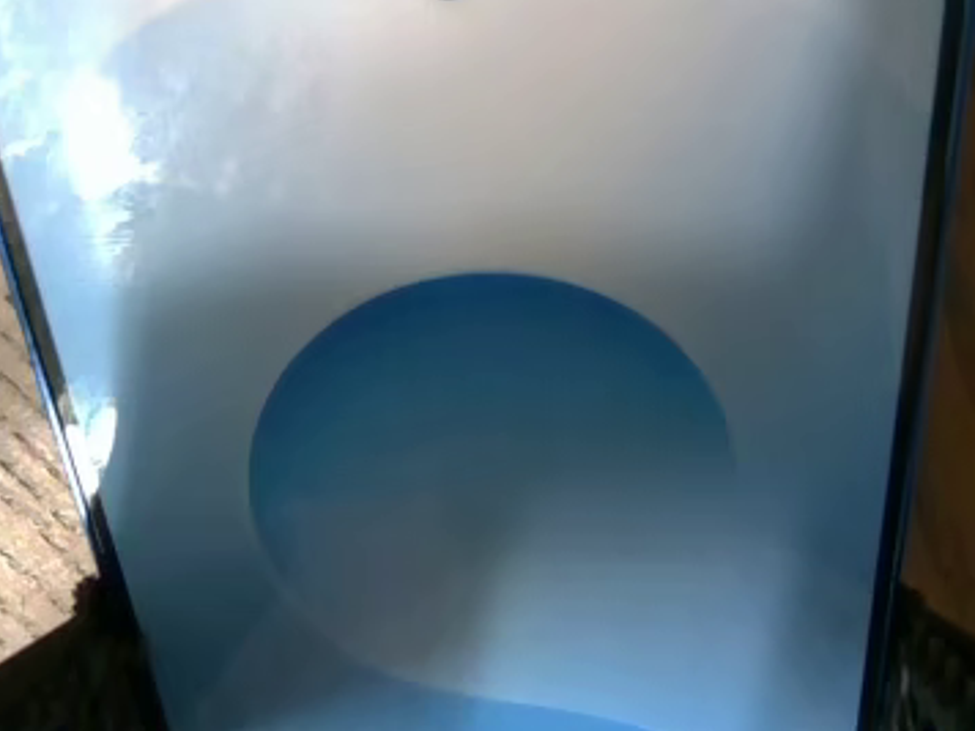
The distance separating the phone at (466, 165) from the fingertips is 5.5 cm.
